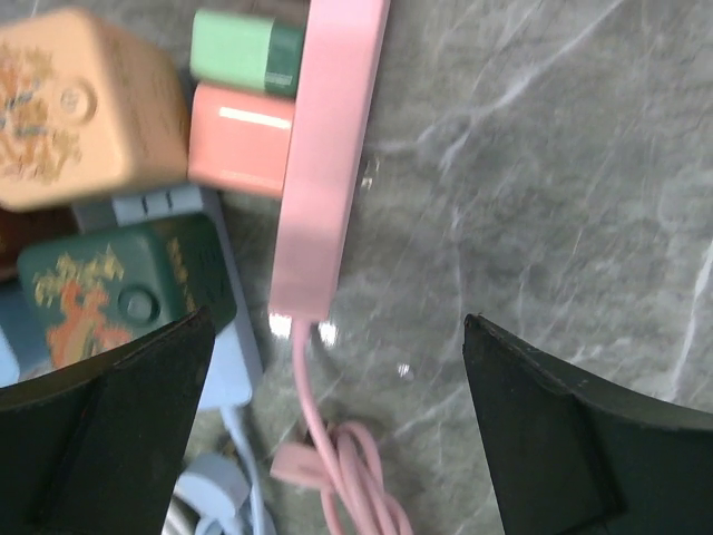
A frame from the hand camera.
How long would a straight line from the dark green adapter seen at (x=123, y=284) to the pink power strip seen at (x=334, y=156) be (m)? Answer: I get 0.093 meters.
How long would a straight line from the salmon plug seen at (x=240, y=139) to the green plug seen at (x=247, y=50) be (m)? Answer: I get 0.034 meters.
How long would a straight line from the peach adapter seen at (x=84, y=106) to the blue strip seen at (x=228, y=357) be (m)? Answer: I get 0.129 meters.
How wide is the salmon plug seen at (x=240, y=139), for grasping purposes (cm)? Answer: Best guess: 4.1 centimeters.
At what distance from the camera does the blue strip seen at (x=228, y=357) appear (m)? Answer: 0.221 meters or so.
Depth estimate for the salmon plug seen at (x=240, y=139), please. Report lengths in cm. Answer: Estimated at 17.8 centimeters.
